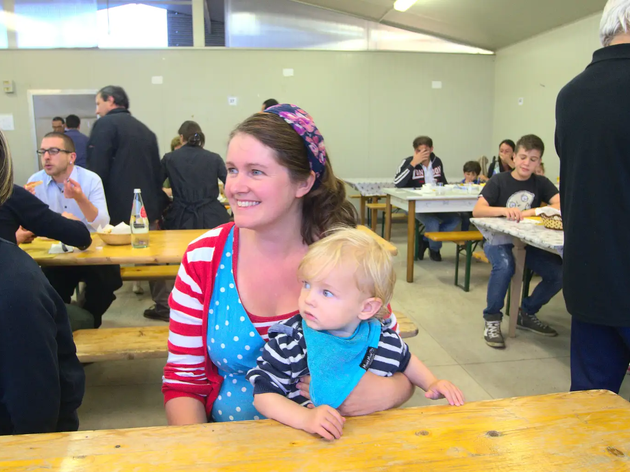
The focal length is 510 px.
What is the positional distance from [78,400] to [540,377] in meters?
2.67

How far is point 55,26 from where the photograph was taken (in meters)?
8.47

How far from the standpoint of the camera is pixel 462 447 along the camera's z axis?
0.94m

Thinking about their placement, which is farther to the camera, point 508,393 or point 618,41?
point 508,393

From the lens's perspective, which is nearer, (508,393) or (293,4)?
(508,393)

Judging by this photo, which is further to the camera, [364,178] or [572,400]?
[364,178]

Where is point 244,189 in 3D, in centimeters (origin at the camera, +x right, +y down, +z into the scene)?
(-18, -12, 125)

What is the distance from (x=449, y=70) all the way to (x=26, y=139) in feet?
25.0

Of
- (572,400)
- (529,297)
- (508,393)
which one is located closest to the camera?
(572,400)

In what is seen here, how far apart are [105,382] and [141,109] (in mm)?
6736

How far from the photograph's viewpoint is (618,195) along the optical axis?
1.66 meters

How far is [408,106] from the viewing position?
944 cm

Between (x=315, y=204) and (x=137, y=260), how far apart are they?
1492mm

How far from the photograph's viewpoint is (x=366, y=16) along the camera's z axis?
9097mm

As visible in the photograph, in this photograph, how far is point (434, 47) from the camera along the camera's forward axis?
31.1 ft

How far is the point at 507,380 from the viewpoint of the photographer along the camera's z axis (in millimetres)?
3078

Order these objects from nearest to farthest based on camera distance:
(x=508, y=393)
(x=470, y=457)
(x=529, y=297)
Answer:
(x=470, y=457) < (x=508, y=393) < (x=529, y=297)

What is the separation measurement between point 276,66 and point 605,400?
8.68 metres

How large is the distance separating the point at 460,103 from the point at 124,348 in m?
8.70

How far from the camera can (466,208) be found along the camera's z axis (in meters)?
5.30

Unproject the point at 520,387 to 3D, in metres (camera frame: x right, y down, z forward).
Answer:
(1.19, 0.88, 2.99)

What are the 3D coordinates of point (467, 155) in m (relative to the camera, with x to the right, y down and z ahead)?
(2.92, -1.54, 9.80)

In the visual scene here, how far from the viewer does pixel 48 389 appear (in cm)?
124
